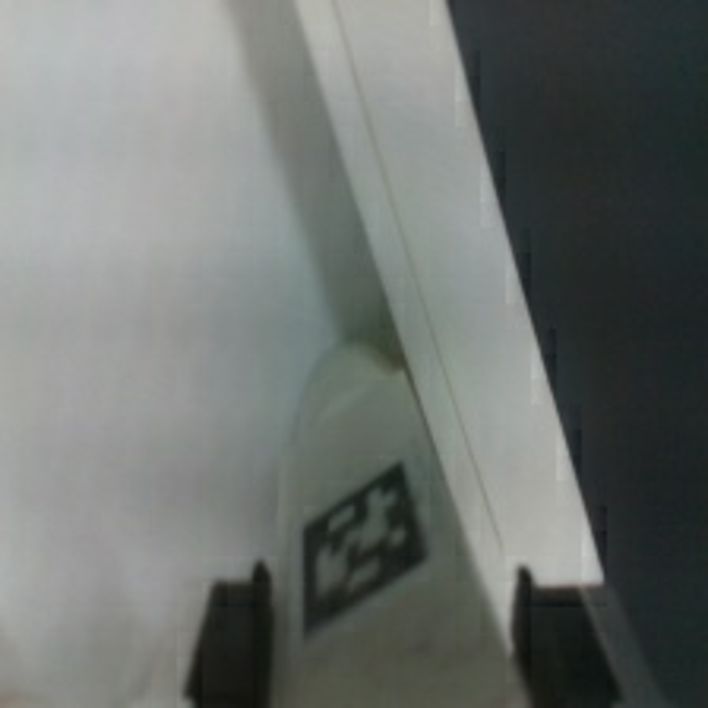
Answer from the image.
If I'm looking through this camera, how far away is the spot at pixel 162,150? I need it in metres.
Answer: The camera is 0.131 m from the spot at pixel 162,150.
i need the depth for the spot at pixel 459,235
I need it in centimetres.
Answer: Estimated at 11.1 cm.
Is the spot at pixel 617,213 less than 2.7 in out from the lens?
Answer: no
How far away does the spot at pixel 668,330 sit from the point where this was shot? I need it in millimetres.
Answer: Around 149 mm.
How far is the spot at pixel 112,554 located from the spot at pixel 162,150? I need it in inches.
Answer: approx 2.7 in
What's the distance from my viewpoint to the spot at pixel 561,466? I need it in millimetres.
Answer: 120 mm or so.
